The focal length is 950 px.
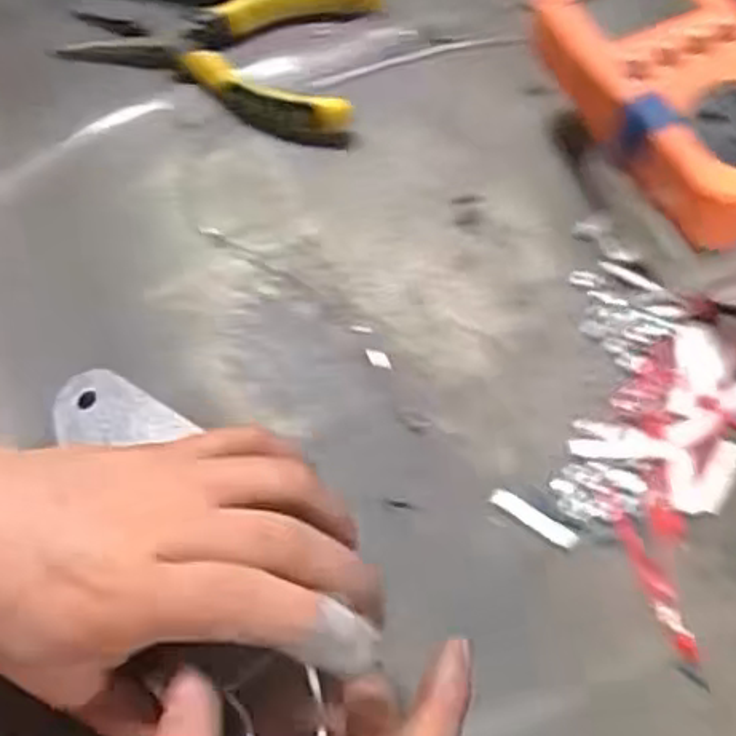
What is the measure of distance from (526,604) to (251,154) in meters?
0.23

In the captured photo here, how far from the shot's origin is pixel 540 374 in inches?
14.37

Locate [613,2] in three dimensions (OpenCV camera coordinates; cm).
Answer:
(10.0, -14.8, 37.3)

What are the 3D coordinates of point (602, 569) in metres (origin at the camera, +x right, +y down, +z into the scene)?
(0.080, 0.068, 0.328)

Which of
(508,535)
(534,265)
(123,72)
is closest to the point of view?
(508,535)

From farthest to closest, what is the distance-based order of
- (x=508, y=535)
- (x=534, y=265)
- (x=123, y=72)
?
(x=123, y=72)
(x=534, y=265)
(x=508, y=535)

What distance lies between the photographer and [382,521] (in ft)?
1.12

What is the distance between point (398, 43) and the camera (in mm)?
443

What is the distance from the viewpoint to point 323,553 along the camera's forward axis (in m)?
0.27

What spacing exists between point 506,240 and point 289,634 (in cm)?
20.4

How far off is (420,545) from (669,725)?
9.6cm

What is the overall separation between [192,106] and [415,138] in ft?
0.34

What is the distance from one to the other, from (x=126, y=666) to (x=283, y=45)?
0.29 meters

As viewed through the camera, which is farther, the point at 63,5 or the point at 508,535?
the point at 63,5

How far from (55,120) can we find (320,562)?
272 mm

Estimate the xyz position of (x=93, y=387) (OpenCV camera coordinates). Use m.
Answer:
(-0.103, 0.007, 0.357)

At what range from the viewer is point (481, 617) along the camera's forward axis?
0.32m

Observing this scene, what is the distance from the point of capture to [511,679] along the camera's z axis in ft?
1.03

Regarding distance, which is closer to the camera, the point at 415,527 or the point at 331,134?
the point at 415,527

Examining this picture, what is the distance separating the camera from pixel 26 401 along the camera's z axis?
1.232ft

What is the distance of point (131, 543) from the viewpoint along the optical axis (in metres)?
0.27

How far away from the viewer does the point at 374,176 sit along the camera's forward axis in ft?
1.35
